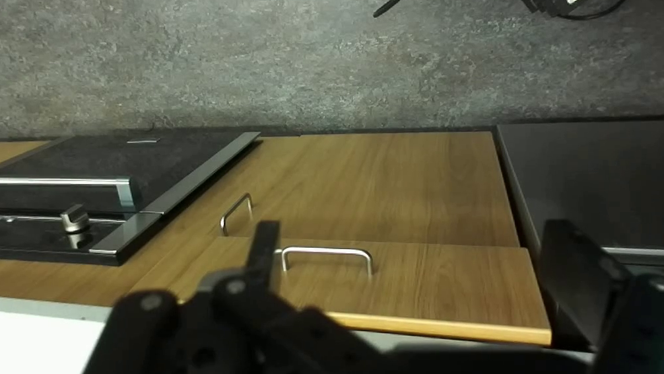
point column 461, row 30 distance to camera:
115.5 cm
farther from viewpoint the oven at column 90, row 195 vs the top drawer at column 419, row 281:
the oven
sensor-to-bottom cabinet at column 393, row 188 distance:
86.2 cm
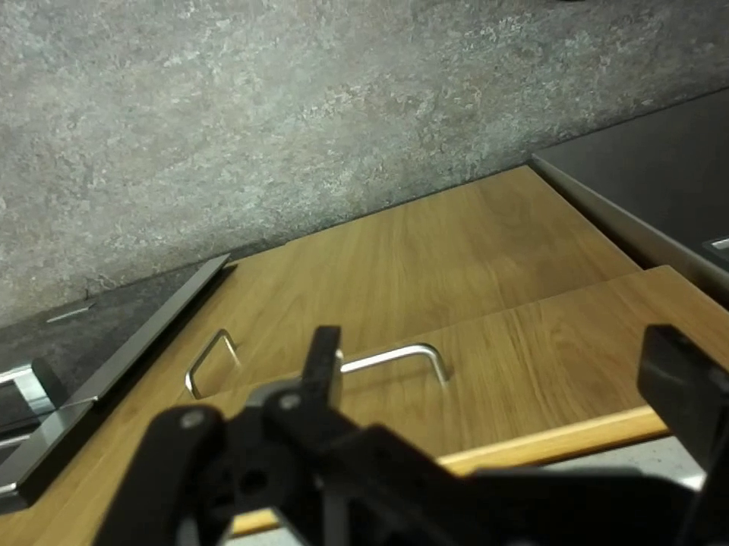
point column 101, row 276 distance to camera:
120.2 cm
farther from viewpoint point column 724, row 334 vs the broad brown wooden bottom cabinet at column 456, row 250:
the broad brown wooden bottom cabinet at column 456, row 250
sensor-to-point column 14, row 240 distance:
119.3 cm
